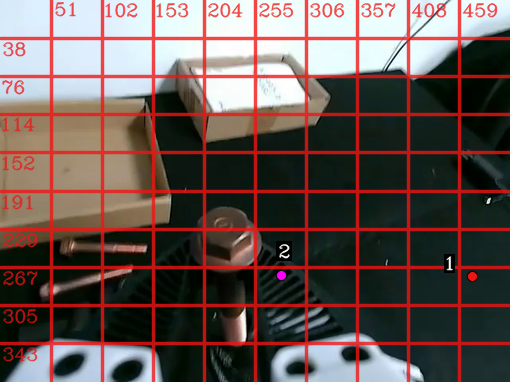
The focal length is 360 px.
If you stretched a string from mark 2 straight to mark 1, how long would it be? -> approximately 0.416 m
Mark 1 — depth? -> approximately 0.426 m
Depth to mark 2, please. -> approximately 0.103 m
